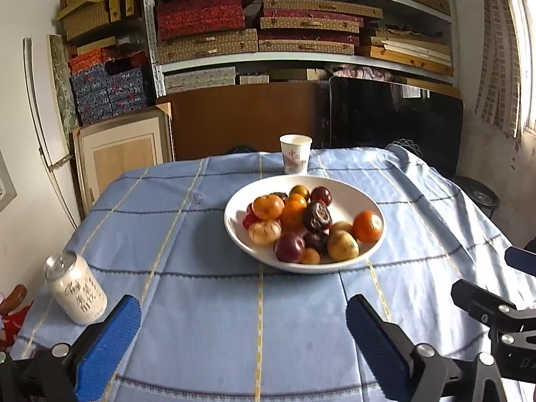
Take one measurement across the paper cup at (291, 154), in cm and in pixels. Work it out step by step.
True size ≈ 6.0 cm
Edges: (282, 154), (309, 154)
Apparent size = 309 - 282 = 27 px
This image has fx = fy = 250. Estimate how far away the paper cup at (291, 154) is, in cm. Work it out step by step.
Depth = focal length · true size / apparent size = 250 · 6.0 / 27 = 55.6 cm
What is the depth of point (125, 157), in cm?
128.6
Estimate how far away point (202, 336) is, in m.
0.267
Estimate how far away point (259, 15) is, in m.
1.011
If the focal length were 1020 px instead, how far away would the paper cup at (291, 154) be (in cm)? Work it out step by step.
Depth = focal length · true size / apparent size = 1020 · 6.0 / 27 = 226.7 cm
